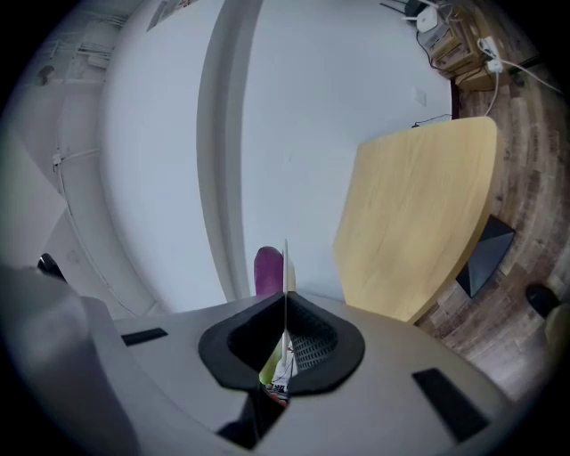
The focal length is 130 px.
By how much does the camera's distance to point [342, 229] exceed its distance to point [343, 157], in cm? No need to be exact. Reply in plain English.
Estimated 10 centimeters.
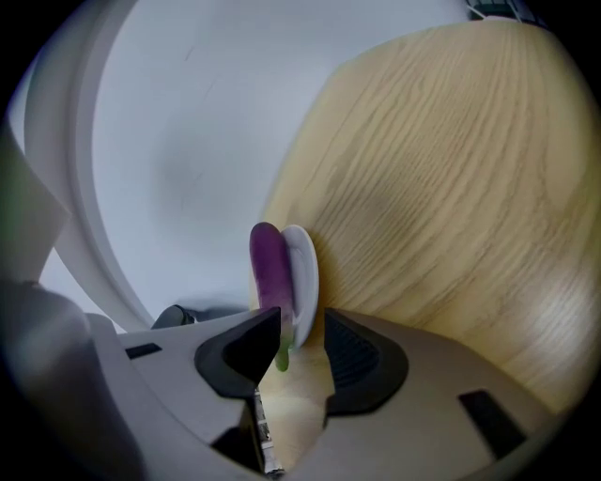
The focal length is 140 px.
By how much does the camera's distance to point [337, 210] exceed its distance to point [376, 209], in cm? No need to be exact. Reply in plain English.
Estimated 4 centimeters.
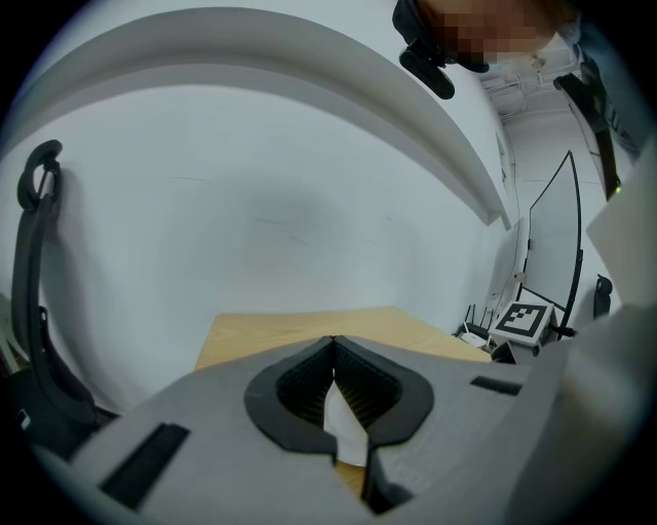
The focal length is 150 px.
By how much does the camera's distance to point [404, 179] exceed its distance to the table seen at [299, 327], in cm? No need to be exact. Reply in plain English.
Estimated 17 centimeters.
